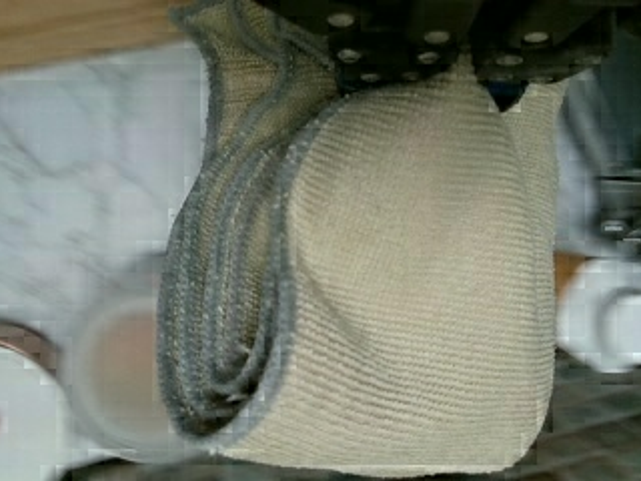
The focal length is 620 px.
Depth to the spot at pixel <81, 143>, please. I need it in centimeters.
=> Roughly 47 centimeters.
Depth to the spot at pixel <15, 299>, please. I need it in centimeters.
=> Roughly 48 centimeters.
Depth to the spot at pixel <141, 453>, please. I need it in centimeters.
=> Roughly 37 centimeters.
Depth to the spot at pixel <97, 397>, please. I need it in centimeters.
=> Roughly 36 centimeters.
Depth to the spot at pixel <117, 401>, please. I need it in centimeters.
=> Roughly 36 centimeters.
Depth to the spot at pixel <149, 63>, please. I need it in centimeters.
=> Roughly 47 centimeters.
